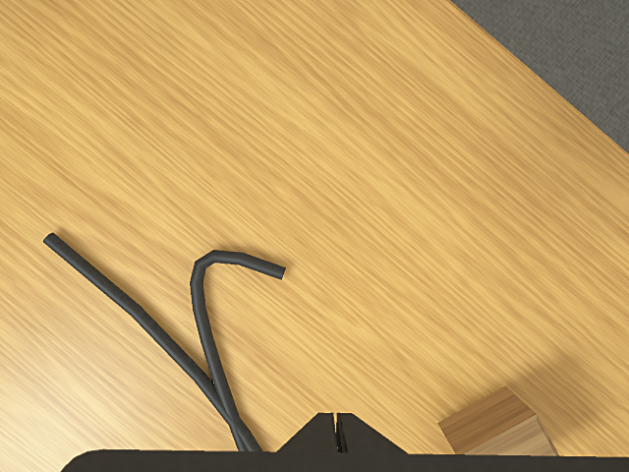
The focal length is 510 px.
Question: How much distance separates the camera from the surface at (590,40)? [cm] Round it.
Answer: Somewhere near 84 centimetres.

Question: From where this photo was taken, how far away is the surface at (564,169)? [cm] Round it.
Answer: I'd estimate 22 centimetres.

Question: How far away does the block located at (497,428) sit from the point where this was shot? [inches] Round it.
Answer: 8 inches, roughly.

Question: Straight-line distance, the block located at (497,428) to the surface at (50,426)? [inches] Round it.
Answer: Roughly 7 inches in a straight line.

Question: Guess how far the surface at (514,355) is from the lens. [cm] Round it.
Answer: About 22 centimetres from the camera.

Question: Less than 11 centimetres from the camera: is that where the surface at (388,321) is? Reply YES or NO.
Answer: NO

